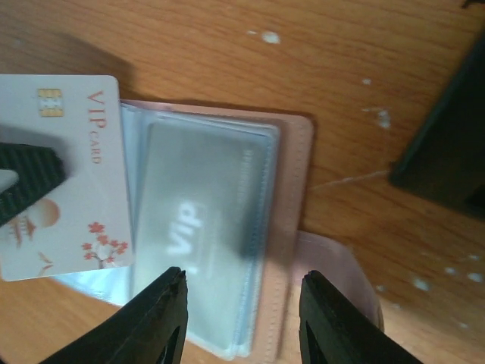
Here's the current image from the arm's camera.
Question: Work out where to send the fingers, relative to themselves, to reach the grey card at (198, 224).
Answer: To get to the grey card at (198, 224): 1.9 centimetres left, 0.3 centimetres up and 2.7 centimetres forward.

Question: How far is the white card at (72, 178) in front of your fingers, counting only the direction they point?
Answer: 4.0 centimetres in the pointing direction.

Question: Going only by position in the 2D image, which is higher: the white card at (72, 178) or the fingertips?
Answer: The white card at (72, 178) is higher in the 2D image.

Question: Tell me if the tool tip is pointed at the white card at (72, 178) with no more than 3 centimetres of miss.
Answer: no

